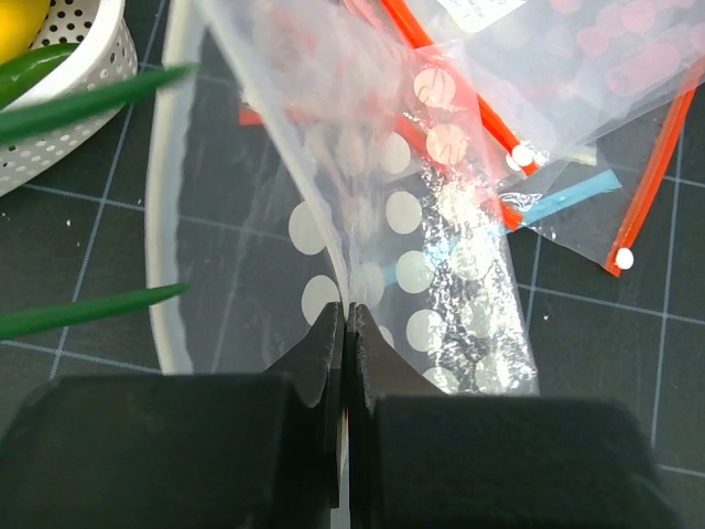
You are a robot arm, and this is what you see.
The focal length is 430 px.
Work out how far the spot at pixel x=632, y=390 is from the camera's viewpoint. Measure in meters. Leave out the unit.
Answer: 0.310
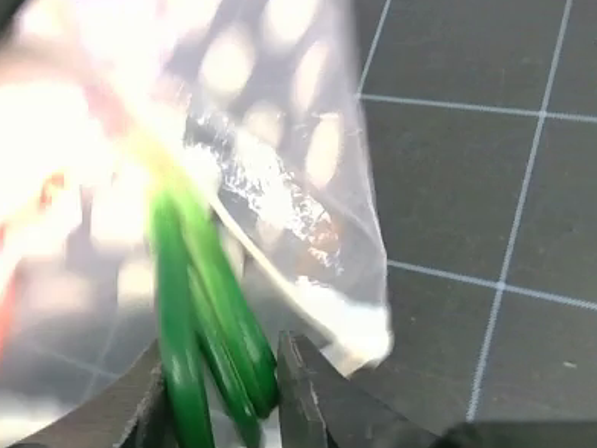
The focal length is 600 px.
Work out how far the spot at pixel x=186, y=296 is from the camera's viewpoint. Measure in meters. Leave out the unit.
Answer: 0.129
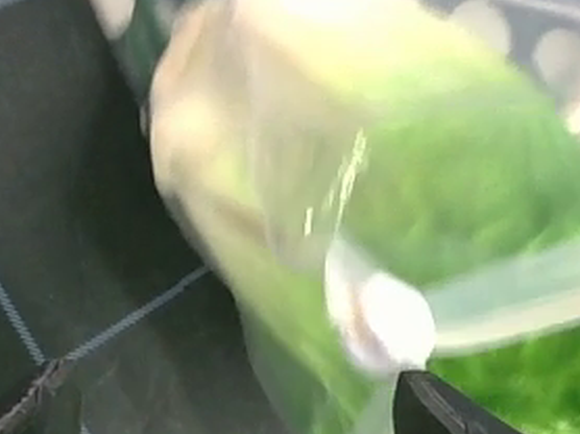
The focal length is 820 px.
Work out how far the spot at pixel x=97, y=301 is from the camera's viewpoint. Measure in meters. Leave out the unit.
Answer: 0.265
